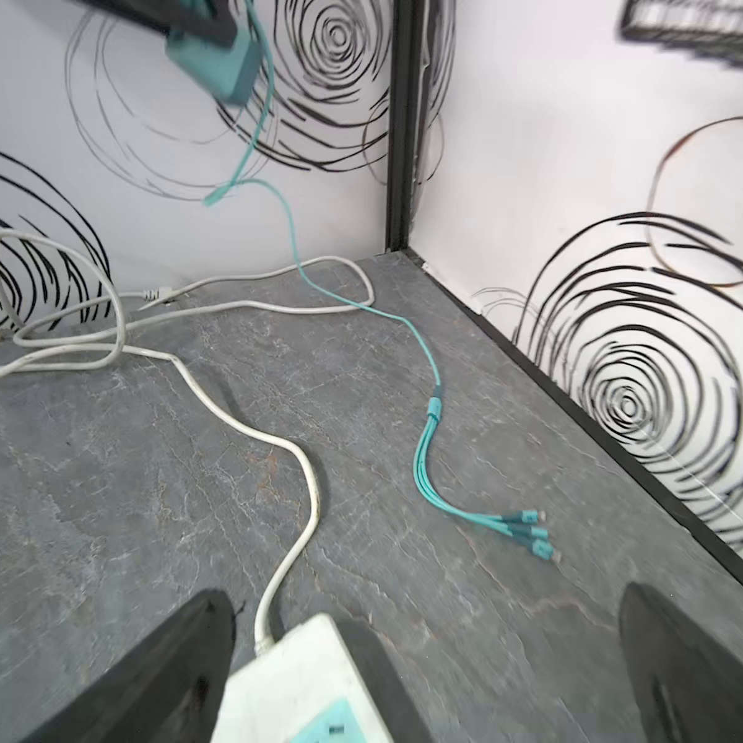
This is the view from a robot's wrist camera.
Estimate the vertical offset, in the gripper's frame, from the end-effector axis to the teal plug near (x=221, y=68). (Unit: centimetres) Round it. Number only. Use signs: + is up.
13
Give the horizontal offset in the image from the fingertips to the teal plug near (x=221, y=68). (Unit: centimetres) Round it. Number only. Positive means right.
-13
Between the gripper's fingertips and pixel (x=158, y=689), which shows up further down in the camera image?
pixel (x=158, y=689)
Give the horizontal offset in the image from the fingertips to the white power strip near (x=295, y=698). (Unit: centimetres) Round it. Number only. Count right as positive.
-7
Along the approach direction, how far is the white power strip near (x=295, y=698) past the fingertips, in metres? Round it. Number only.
0.07
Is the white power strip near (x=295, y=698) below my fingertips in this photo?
yes
